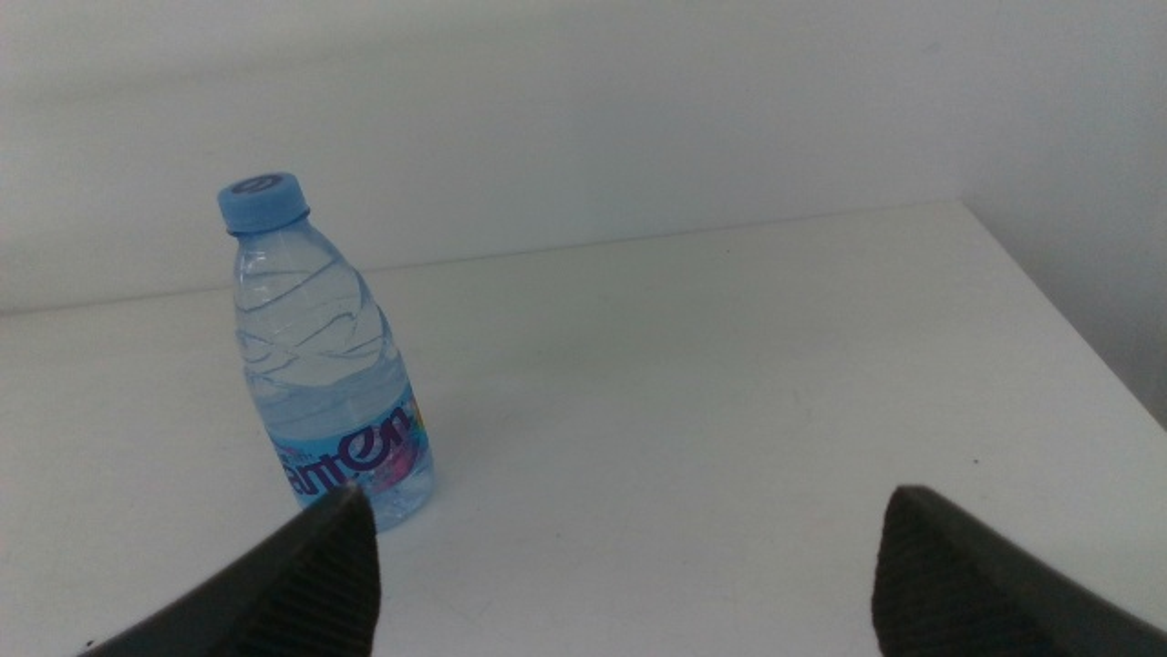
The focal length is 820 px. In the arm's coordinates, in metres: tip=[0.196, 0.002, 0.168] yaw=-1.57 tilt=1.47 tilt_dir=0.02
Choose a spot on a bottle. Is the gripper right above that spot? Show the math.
Bottle: at (325, 376)
Where the gripper would land: below the picture
Error right in the picture ~ -0.126 m
Error up in the picture ~ 0.204 m
Picture right, in the arm's axes = (cos(yaw), sin(yaw)) = (cos(-1.57), sin(-1.57)) = (0.001, -1.000)
Picture up, in the arm's axes = (-sin(yaw), cos(yaw)) = (1.000, 0.001)
Move = error right * picture right + error up * picture up = -0.126 * (0.001, -1.000) + 0.204 * (1.000, 0.001) = (0.204, 0.126) m
Target = tip + move = (0.196, 0.002) + (0.204, 0.126) = (0.400, 0.128) m
Distance to move = sqrt(0.204**2 + 0.126**2) = 0.240 m
Lined up (within 0.02 m)? 0.240 >= 0.02, so no
